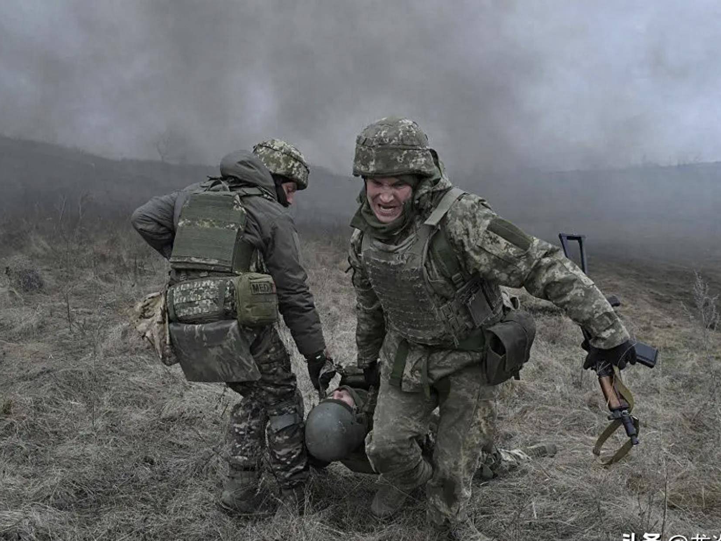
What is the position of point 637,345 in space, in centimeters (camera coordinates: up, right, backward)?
(-35, 130, -244)

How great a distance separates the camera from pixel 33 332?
5.88m

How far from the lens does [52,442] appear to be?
358 centimetres

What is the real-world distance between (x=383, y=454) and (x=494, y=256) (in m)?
1.11

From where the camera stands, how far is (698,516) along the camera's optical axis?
110 inches

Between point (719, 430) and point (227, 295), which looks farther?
point (719, 430)

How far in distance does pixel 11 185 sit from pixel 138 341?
16270mm

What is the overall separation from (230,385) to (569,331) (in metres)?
5.05

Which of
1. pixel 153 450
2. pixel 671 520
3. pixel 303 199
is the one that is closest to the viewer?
pixel 671 520

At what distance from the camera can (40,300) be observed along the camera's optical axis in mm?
7087

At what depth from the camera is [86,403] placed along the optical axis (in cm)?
420

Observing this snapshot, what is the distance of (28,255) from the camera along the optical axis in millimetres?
9541

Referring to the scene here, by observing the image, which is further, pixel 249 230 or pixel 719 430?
pixel 719 430

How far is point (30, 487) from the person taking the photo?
3032 mm

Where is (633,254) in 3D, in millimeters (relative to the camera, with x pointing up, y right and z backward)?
(550, 9266, -17574)

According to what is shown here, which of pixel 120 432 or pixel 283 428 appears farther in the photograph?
pixel 120 432

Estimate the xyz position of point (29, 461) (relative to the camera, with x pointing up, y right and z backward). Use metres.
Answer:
(-1.18, -2.05, -3.35)

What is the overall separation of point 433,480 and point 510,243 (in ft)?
4.31

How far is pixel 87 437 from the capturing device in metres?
3.66

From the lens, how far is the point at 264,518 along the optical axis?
9.65 feet

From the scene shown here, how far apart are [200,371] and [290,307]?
59cm

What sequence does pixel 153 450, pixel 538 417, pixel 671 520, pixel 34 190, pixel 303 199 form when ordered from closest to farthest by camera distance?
pixel 671 520 < pixel 153 450 < pixel 538 417 < pixel 34 190 < pixel 303 199

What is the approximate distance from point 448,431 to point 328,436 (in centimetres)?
63
